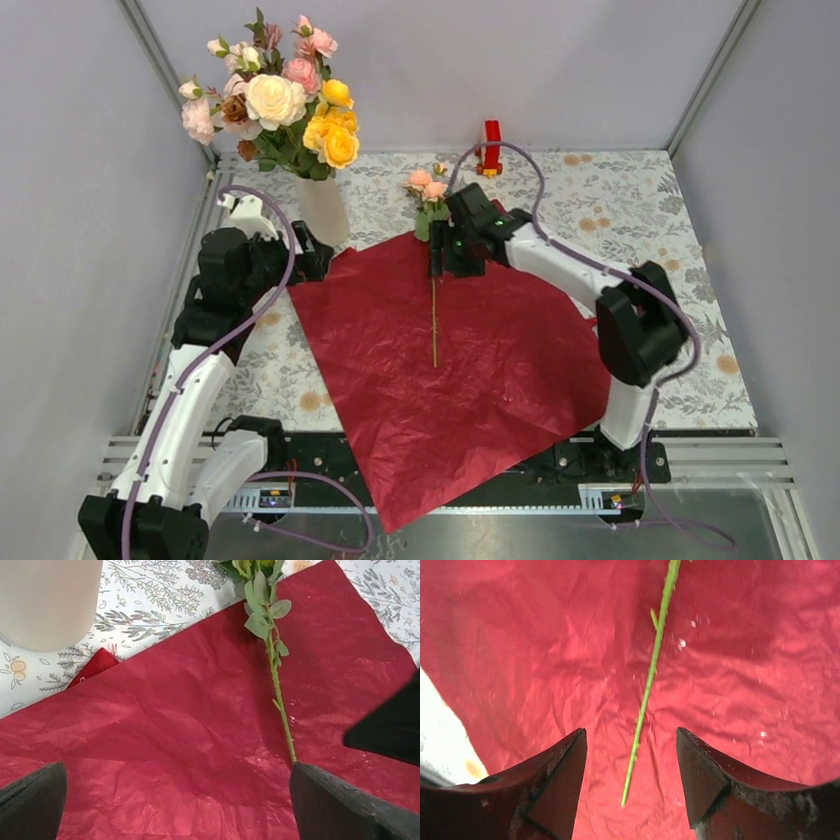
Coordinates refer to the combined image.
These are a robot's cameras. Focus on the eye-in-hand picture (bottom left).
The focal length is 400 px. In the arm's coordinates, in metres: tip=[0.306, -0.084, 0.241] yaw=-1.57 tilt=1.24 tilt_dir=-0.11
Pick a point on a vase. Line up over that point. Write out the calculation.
Vase: at (44, 570)
Going straight down, the gripper lands at: (99, 824)
Gap right in the picture: about -0.066 m
Gap up in the picture: about 0.157 m
Picture right, in the arm's axes = (cos(yaw), sin(yaw)) = (cos(-1.57), sin(-1.57)) = (0.001, -1.000)
Picture up, in the arm's axes = (-sin(yaw), cos(yaw)) = (1.000, 0.001)
Move = gap right * picture right + gap up * picture up = -0.066 * (0.001, -1.000) + 0.157 * (1.000, 0.001) = (0.157, 0.066) m
New position = tip + move = (0.306, -0.084) + (0.157, 0.066) = (0.463, -0.018) m
Distance to move = sqrt(0.157^2 + 0.066^2) = 0.170 m
Already lined up (within 0.02 m)? 0.170 >= 0.02, so no
